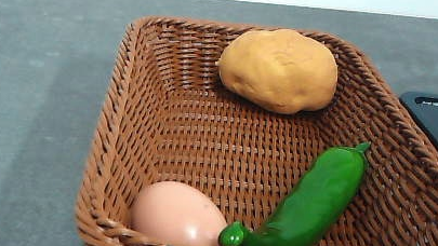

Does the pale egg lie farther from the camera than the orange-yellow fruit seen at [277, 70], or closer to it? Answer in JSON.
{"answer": "closer"}
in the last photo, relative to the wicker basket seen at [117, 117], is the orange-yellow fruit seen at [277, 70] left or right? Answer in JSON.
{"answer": "right"}
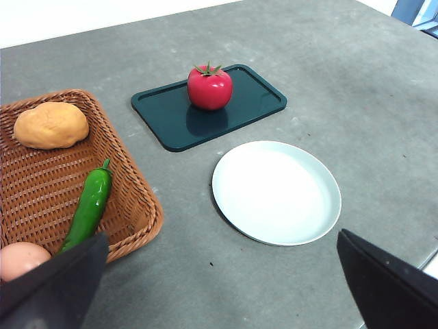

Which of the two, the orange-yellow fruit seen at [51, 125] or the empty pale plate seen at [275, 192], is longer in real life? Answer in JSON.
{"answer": "empty pale plate"}
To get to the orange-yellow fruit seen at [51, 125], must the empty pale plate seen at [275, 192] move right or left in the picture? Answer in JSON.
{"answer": "left"}
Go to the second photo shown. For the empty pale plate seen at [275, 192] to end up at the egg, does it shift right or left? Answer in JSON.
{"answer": "left"}
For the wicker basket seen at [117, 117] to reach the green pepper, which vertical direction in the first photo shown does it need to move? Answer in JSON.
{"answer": "down"}
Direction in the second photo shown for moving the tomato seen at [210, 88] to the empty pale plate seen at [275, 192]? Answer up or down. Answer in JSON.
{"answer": "down"}
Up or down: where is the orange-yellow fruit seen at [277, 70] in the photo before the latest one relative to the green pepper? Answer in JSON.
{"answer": "up"}
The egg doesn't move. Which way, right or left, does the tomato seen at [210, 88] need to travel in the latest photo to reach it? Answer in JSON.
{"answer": "left"}
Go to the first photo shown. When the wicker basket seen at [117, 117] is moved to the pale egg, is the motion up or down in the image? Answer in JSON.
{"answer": "down"}
